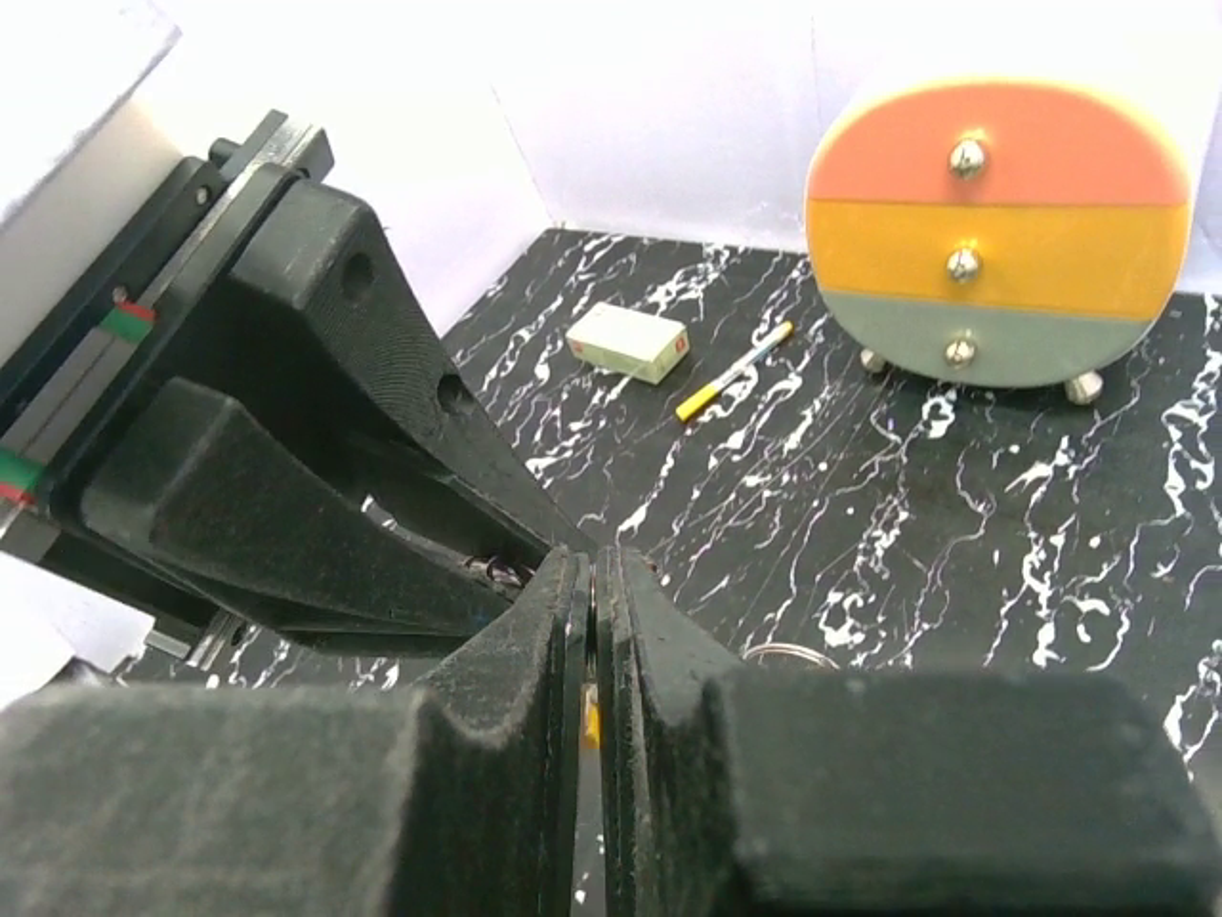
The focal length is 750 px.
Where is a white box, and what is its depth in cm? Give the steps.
Location: (629, 341)
Opposite edges: (618, 372), (636, 312)
Span in the image = √((636 − 618)² + (372 − 312)²) = 63 px
Actual span ≈ 6.2 cm
Distance from the camera = focal length × actual span / span in the image = 750 × 6.2 / 63 = 73.8 cm
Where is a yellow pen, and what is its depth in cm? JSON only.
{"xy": [736, 369], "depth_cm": 68.9}
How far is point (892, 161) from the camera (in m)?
0.469
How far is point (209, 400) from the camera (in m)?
0.098
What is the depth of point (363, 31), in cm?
75.7
